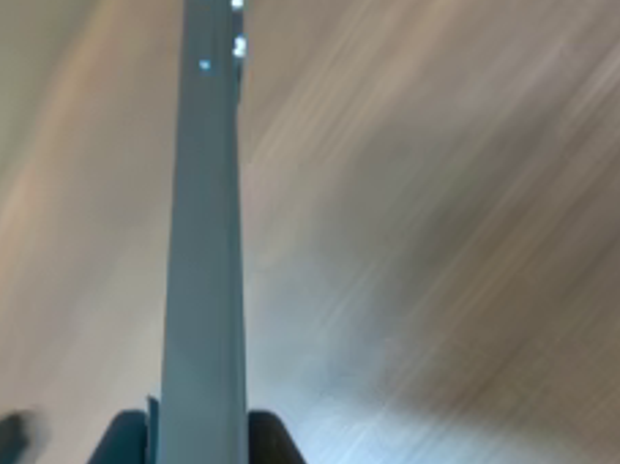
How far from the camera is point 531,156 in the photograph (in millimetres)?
300

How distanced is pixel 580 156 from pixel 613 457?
91 millimetres

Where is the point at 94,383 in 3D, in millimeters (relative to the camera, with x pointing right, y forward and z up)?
(-108, 443, -75)

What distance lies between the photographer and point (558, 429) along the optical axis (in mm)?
298

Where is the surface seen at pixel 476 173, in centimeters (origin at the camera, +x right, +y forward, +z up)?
(5.6, 31.3, 2.1)

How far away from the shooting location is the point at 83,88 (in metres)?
0.450

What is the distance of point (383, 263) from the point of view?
337 millimetres

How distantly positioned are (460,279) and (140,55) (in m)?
0.197

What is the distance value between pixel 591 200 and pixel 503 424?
79mm

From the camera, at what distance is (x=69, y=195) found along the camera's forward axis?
1.497 feet

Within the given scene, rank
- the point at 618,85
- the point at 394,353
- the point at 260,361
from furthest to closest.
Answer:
the point at 260,361 > the point at 394,353 > the point at 618,85

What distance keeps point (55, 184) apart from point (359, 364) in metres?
0.207

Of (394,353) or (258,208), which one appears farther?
(258,208)

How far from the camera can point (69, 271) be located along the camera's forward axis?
456 millimetres

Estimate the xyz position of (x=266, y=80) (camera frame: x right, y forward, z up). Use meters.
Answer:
(-0.019, 0.371, 0.064)

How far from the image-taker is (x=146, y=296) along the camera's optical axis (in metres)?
0.419

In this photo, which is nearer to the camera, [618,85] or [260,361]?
[618,85]

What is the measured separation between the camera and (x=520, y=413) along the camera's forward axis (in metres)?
0.306

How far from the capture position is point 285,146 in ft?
1.198

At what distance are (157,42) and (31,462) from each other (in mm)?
238

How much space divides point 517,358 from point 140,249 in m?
0.191

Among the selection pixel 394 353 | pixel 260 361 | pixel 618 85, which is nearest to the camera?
pixel 618 85
